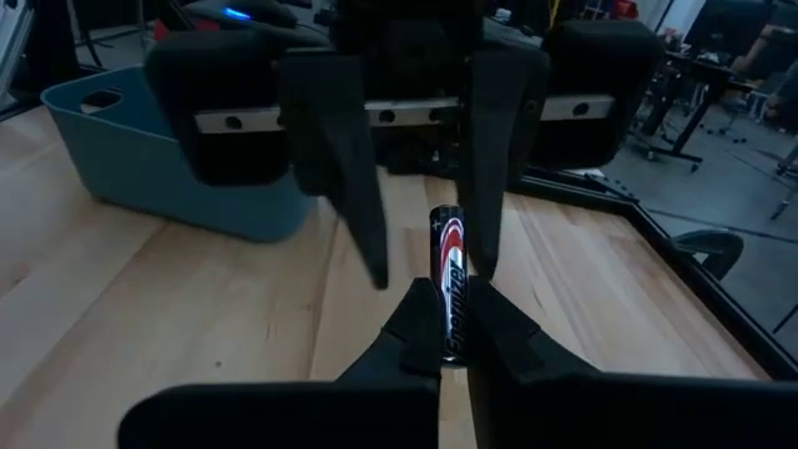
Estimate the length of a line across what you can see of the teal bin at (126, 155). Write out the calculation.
True size ≈ 19.3 cm
Edge pixels: (53, 87), (272, 240)
Apparent size = √((272 - 53)² + (240 - 87)²) = 267 px
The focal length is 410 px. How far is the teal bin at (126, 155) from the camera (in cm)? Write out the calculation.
Depth = focal length · true size / apparent size = 410 · 19.3 / 267 = 29.6 cm
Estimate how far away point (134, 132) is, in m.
0.276
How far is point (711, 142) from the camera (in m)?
4.871
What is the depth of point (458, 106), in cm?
16.2
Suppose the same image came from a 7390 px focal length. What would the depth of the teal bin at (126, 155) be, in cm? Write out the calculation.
Depth = focal length · true size / apparent size = 7390 · 19.3 / 267 = 534.2 cm
